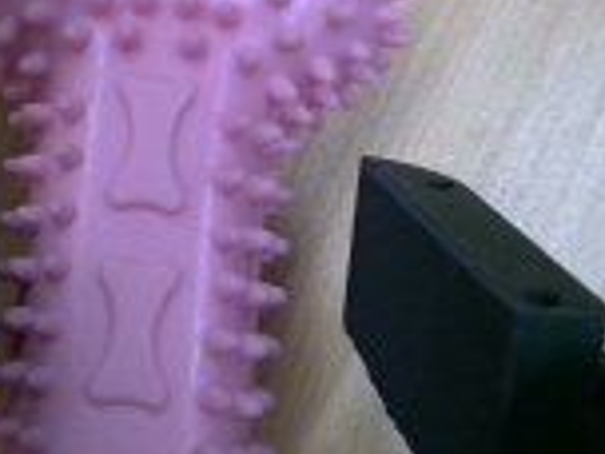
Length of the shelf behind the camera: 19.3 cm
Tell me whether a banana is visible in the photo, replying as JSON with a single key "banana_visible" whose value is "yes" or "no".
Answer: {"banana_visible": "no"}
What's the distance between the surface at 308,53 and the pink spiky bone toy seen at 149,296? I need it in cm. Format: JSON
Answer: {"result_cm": 2.9}
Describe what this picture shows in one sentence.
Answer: A pink rubbery toy covered in nubs, with bone-shaped outlines on it, lies on a light wood-look surface beside a black gripper finger.
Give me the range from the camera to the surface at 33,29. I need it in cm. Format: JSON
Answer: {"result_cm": 8.1}
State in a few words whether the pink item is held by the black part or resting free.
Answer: Resting free, not held
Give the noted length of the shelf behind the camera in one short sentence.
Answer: The shelf behind the camera is 19.3 cm long.
